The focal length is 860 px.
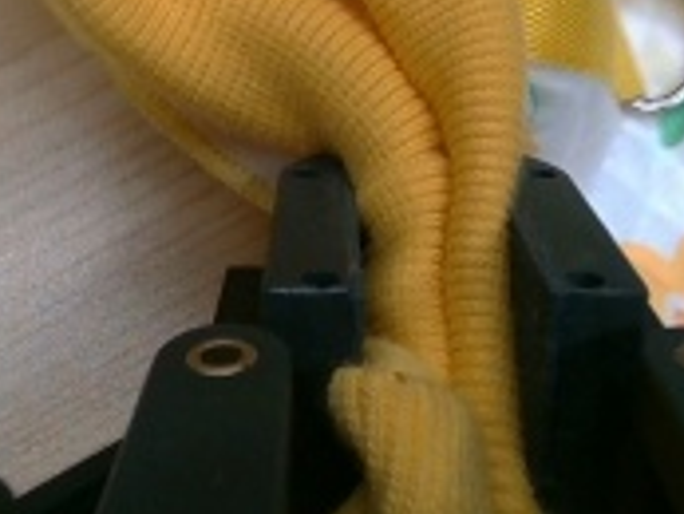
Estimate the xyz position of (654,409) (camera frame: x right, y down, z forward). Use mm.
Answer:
(24, 12, 69)

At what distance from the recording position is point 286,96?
9.4 cm

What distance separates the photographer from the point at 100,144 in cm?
13.9

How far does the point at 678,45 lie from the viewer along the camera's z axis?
145mm

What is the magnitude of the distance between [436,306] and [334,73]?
2.6cm

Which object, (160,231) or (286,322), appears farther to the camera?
(160,231)

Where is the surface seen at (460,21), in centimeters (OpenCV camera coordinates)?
(1.2, -2.4, 8.5)

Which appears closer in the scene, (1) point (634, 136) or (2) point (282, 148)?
(2) point (282, 148)

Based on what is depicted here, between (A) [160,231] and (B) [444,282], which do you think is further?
(A) [160,231]

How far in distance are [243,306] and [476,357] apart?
2.4cm

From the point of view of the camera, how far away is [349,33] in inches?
3.49

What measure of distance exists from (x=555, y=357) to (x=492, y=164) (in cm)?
2.2

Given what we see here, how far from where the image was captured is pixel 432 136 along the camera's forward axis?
0.091 meters

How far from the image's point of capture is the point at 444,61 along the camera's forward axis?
86mm

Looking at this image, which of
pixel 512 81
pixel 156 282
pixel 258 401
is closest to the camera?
pixel 258 401

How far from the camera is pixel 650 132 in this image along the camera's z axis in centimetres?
14.2

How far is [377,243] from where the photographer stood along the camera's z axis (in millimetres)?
93

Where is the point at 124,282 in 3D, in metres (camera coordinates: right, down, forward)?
(-0.033, 0.004, 0.133)

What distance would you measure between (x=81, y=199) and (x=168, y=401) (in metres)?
0.078

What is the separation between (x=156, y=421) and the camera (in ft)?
0.210

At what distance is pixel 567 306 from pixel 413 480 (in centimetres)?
1.9

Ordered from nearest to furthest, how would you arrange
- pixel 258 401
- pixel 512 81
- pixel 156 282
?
1. pixel 258 401
2. pixel 512 81
3. pixel 156 282

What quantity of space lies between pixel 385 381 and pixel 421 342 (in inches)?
0.44
